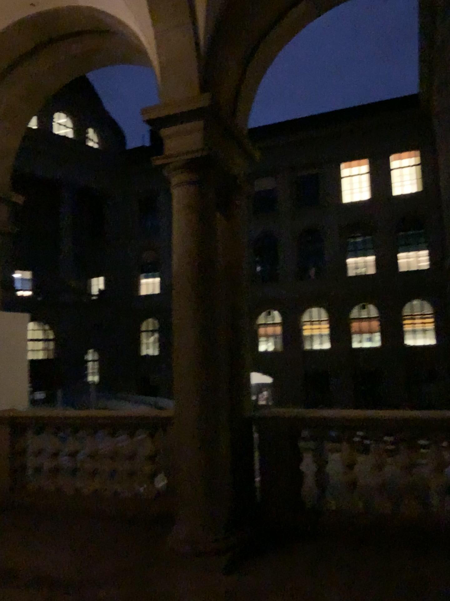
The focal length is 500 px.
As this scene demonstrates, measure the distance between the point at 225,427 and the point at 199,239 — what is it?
1.57 metres

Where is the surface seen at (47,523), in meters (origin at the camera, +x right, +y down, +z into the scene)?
(-1.63, 2.11, 4.62)

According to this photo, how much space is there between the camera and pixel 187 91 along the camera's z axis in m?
4.06

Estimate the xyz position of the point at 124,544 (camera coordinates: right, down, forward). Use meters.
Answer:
(-0.81, 2.02, 4.05)

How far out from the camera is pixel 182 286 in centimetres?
390

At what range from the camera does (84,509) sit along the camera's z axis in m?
4.98

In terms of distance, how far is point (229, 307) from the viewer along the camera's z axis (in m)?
4.44

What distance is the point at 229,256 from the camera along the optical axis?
14.8 ft

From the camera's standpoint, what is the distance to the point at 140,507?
4.96m

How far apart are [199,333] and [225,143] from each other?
1722 mm

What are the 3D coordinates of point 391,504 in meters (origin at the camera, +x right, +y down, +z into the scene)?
(1.32, 1.66, 3.96)

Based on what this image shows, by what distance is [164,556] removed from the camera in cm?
371

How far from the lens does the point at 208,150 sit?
4.09 meters

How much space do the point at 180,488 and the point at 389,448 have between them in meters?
1.70

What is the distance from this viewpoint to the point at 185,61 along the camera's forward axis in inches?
158
